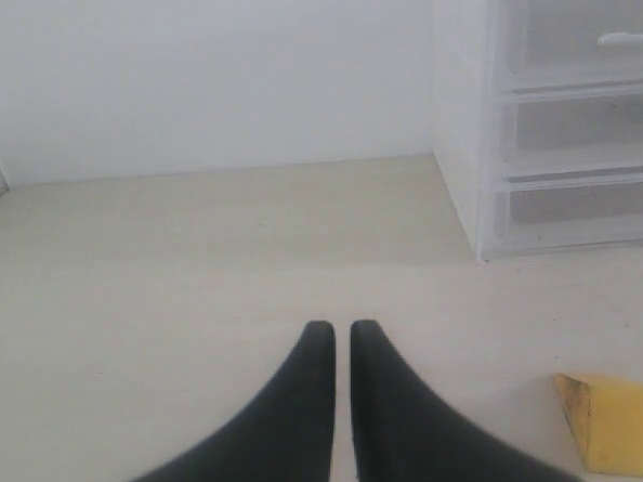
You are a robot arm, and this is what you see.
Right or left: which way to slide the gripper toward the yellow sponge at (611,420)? right
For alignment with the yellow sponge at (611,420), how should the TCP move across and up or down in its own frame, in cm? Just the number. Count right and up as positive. (13.9, -11.9)
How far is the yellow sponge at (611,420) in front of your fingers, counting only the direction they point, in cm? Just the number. 13.1
